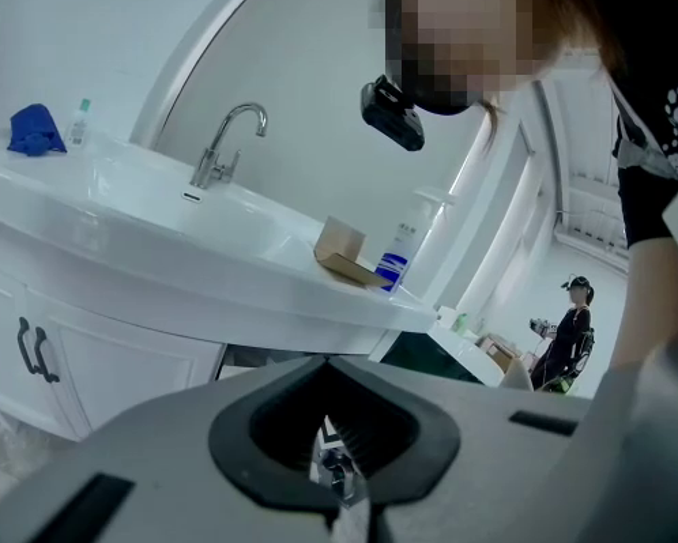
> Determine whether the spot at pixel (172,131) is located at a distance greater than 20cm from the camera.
Yes
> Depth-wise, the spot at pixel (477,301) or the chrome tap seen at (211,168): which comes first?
The chrome tap seen at (211,168) is closer to the camera.
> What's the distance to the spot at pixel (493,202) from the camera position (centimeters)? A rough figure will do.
Its depth is about 164cm.
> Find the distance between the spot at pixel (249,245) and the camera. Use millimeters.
Maybe 534mm.
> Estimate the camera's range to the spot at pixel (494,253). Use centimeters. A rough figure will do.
Roughly 194cm.
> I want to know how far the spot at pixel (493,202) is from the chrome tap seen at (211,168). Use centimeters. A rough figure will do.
They're about 219cm apart.
